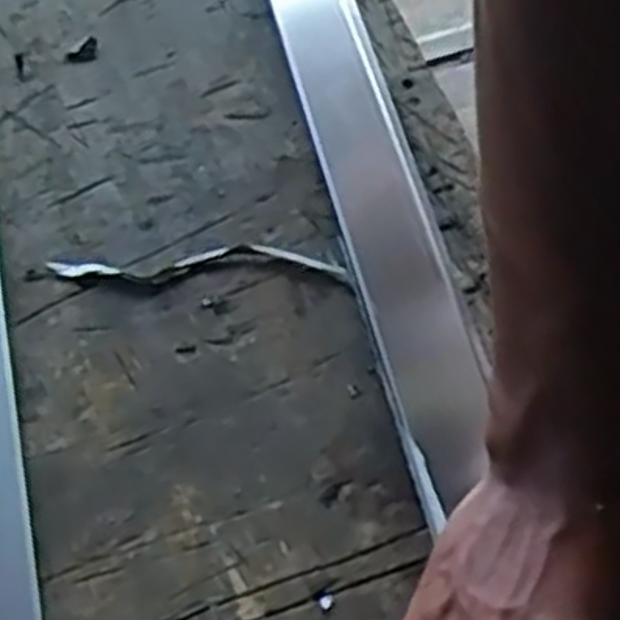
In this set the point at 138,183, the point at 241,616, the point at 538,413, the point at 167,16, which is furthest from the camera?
the point at 167,16

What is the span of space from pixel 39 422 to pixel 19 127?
0.618ft

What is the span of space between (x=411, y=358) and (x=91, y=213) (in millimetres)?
224

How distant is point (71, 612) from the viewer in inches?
18.84

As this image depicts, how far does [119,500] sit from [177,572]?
0.04 meters

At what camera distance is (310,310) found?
21.77 inches

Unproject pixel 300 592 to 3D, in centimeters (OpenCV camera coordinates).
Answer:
(-0.4, 12.5, 48.1)

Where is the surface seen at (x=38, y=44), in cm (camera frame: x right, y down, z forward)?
(-16.4, -16.0, 64.5)

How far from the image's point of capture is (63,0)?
2.173ft

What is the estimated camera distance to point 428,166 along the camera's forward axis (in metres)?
0.59

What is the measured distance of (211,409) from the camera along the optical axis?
1.718 feet

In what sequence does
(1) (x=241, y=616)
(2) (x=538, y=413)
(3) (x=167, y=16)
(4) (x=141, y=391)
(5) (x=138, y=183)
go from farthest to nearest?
(3) (x=167, y=16), (5) (x=138, y=183), (4) (x=141, y=391), (1) (x=241, y=616), (2) (x=538, y=413)

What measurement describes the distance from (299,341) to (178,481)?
94 millimetres

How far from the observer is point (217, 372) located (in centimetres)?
53.6

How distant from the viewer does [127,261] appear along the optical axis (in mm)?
563

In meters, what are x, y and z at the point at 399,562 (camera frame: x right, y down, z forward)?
(0.040, 0.113, 0.488)

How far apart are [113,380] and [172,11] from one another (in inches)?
9.93

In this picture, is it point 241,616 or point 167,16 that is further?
point 167,16

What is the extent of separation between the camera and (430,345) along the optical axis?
688mm

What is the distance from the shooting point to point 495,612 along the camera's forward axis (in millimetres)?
395

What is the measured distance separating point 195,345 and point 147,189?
10.3cm

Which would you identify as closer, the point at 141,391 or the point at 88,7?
the point at 141,391

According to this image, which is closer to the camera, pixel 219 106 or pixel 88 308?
pixel 88 308
